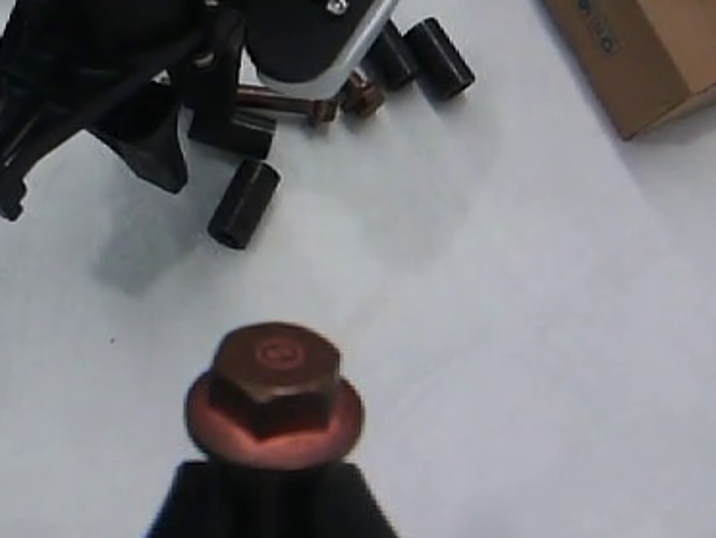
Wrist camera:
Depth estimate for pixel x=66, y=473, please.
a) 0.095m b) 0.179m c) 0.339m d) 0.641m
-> c
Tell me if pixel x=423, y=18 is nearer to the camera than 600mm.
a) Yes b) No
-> a
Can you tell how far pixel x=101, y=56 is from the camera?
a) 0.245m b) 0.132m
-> a
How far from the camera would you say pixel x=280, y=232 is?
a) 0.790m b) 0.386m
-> b
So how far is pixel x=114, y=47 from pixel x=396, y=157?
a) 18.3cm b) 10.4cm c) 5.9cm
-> a
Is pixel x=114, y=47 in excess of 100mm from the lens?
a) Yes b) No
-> a
